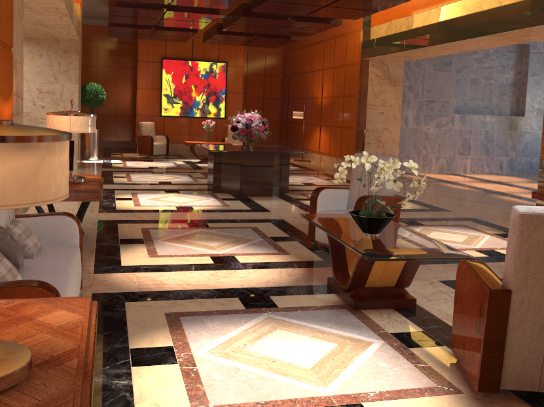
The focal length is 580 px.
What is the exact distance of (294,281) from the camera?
15.6ft

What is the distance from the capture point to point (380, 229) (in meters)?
4.19

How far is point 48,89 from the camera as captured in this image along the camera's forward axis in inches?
466

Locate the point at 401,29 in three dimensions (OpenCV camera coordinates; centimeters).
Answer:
(275, -370, 1221)

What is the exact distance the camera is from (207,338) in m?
3.49

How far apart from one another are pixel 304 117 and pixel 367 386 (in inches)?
548

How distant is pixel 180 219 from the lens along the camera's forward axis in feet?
23.5

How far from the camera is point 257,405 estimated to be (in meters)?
2.74

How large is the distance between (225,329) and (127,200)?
16.8ft

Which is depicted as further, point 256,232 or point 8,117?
point 256,232

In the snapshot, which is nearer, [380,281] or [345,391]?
[345,391]

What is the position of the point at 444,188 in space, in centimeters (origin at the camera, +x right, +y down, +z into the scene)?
(340, -31, 1162)

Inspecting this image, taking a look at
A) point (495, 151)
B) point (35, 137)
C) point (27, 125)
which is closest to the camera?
point (35, 137)

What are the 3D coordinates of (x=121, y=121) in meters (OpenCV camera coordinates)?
(-5.00, -2.71, 18.96)

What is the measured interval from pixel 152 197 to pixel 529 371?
6699 mm

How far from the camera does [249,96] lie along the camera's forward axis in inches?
788

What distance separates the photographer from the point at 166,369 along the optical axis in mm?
3054

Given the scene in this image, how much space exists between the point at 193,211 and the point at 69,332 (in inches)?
231

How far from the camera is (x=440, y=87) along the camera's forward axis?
14.5 meters

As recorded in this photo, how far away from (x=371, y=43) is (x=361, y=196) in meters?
8.73

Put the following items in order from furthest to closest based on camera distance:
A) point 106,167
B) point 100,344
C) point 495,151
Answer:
point 495,151 → point 106,167 → point 100,344

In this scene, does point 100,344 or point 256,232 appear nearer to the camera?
point 100,344

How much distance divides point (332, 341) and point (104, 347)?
1325mm
